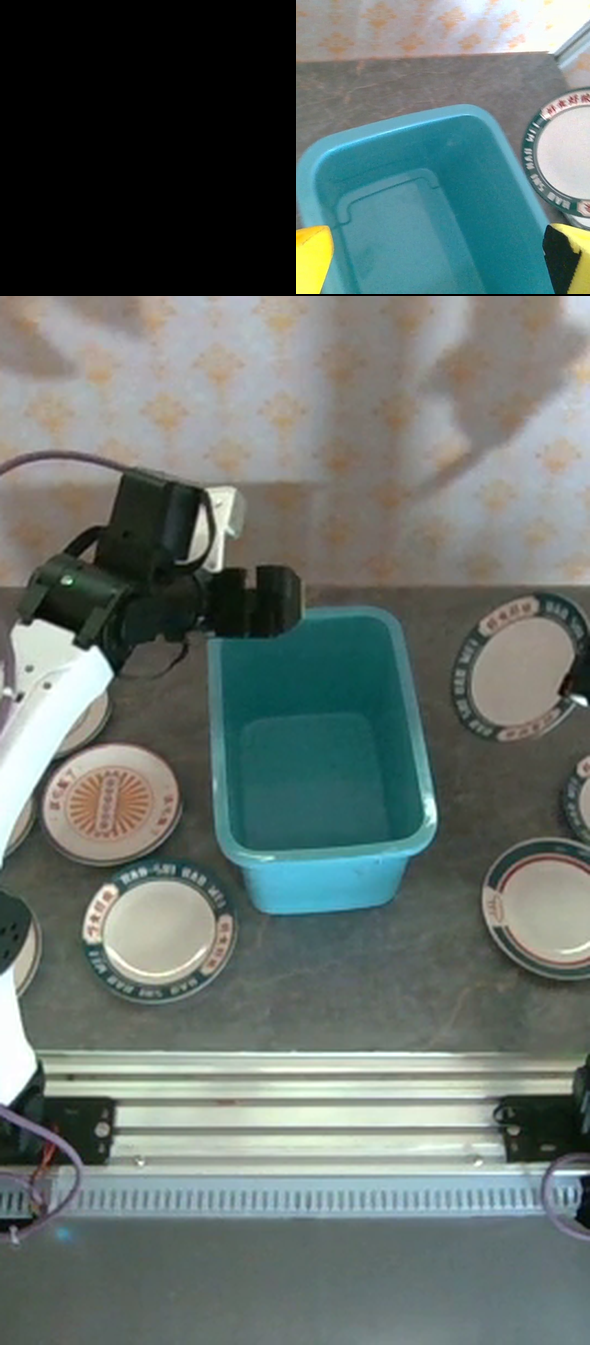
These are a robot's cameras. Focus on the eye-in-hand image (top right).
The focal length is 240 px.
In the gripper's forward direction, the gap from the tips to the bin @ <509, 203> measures 6.6 inches.
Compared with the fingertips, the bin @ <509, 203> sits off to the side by 3.6 inches right.
